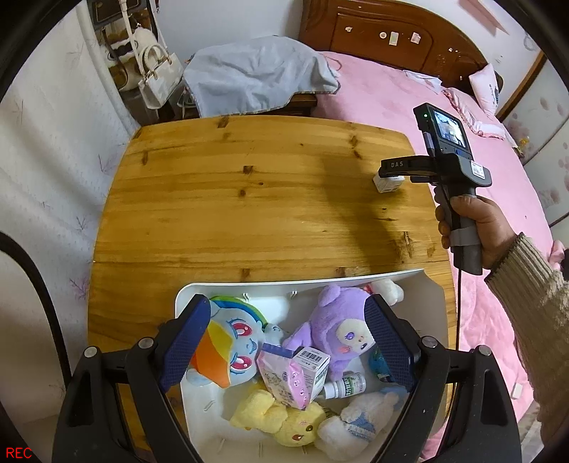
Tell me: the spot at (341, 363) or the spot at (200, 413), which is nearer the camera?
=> spot at (200, 413)
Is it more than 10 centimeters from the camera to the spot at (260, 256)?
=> Yep
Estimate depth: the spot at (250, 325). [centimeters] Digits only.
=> 22.0
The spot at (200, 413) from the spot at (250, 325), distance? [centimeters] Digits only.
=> 13.3
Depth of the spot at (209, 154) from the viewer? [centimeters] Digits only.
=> 36.0
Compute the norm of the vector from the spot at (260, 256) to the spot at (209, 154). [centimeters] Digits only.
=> 21.3
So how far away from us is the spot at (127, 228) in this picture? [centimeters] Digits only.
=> 29.7
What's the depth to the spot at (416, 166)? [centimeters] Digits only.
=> 21.5
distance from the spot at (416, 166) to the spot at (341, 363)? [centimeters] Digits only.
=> 25.6
